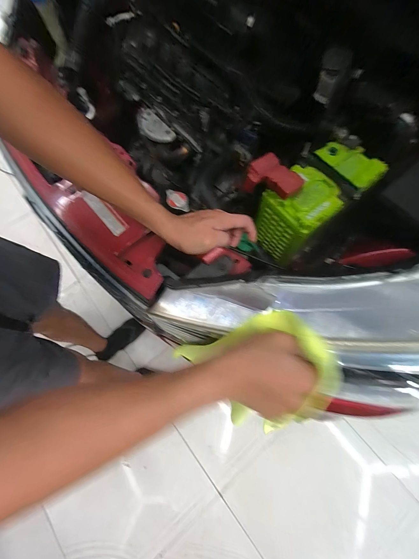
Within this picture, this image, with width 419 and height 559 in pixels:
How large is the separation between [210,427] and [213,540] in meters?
0.39

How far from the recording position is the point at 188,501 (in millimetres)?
962

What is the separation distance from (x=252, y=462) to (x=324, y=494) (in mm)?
303

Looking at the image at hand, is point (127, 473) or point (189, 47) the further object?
point (127, 473)

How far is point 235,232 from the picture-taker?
0.41 meters

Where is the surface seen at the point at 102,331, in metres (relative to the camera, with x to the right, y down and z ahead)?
(-0.539, 0.259, 1.157)

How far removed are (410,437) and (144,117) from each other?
5.218 ft

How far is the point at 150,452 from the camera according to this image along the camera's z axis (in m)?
1.00

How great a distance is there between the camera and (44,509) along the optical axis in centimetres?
94.5

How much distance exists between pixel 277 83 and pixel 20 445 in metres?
0.80

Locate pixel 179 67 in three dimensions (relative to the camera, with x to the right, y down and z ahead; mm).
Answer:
(-90, -632, 687)

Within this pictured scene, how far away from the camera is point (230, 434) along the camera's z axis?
3.365 ft

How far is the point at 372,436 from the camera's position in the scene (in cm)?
101.4

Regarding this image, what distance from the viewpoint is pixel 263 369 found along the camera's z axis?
24.8 centimetres

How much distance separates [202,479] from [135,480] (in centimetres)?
28.4

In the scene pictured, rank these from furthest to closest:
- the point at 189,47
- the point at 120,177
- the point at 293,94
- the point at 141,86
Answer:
the point at 141,86, the point at 189,47, the point at 293,94, the point at 120,177

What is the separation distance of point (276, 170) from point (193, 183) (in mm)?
457

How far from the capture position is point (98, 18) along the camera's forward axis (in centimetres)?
75.7

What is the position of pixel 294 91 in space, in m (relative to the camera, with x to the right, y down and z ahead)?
(0.212, -0.469, 0.575)

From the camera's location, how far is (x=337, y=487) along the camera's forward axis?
0.94m

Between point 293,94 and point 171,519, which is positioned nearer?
point 293,94

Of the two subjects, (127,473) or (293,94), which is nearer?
(293,94)

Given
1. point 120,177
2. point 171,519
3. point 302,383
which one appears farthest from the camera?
point 171,519
